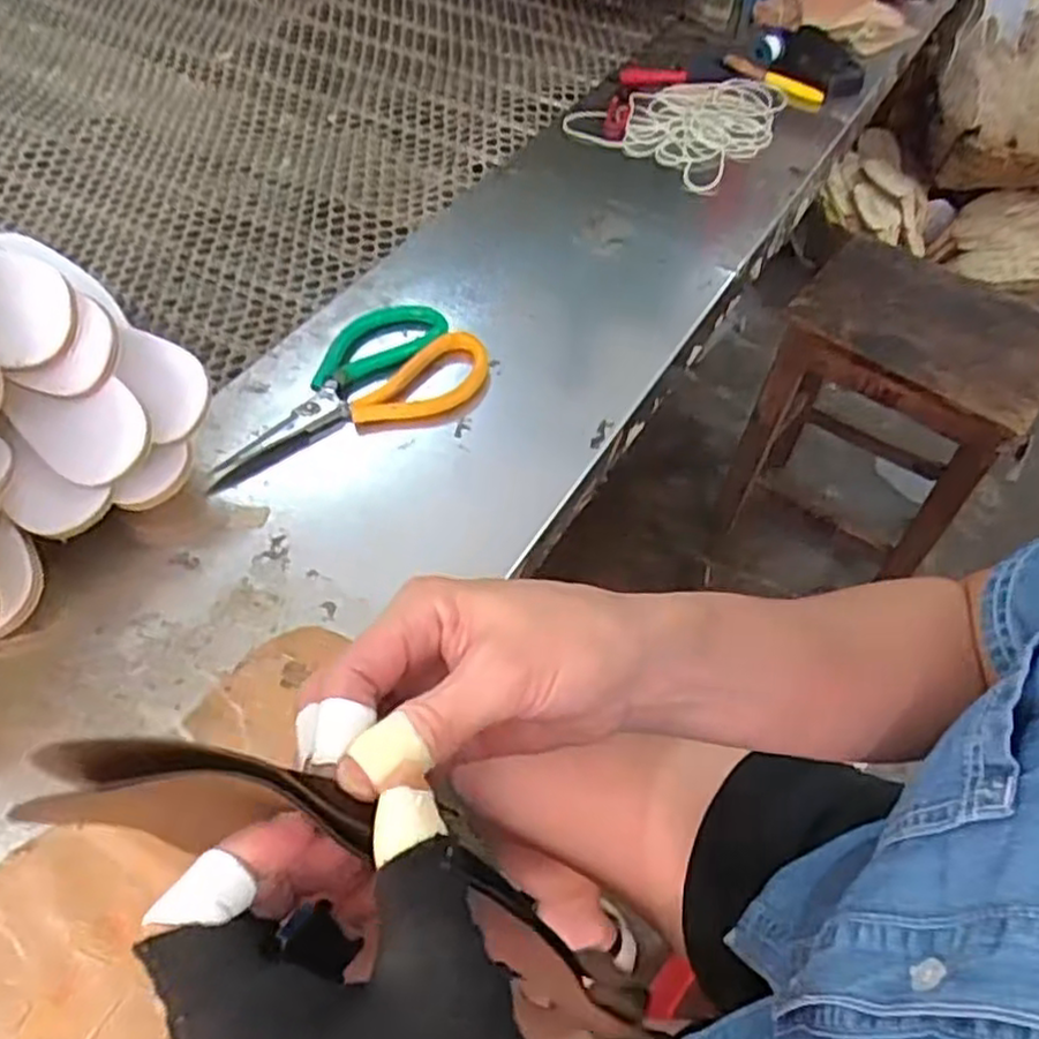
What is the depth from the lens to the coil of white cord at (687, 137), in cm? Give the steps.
Edge pixels: (562, 126), (785, 106)
Physical span across the view ≈ 21.2 cm
Apparent span = √((785 − 562)² + (126 − 106)²) = 224 px
Focal length ≈ 800 px
Distance = focal length × physical span / apparent span = 800 × 21.2 / 224 = 75.7 cm
